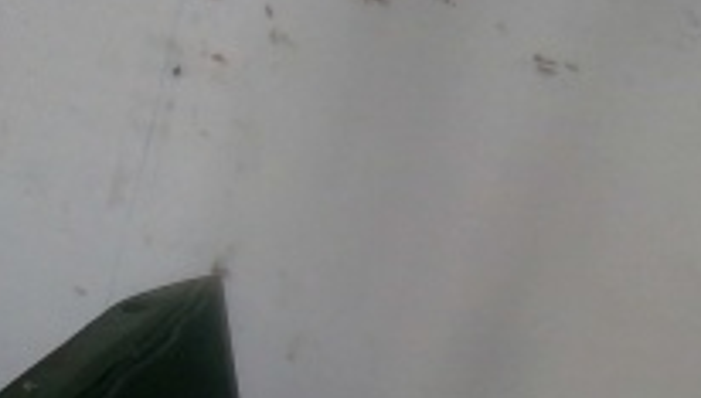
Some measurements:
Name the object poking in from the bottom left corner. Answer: a gripper finger
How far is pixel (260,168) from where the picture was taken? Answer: approximately 29.2 cm
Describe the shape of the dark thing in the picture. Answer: a tapered wedge
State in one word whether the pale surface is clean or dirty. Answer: dirty
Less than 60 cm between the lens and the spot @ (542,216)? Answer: yes
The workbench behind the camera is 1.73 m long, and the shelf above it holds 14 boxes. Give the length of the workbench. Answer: 1.73 m
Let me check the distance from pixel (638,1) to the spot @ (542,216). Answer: approximately 8.3 cm
